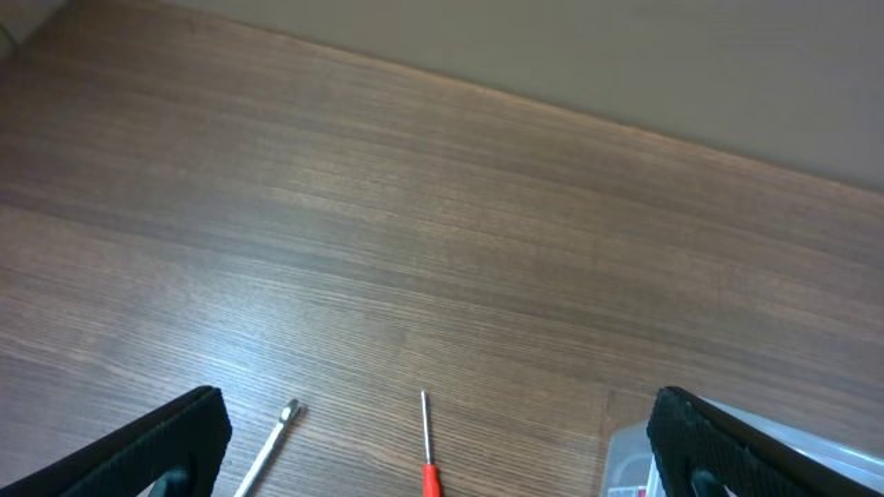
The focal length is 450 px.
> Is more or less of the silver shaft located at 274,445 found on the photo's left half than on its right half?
more
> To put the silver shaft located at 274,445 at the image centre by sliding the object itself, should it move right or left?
right
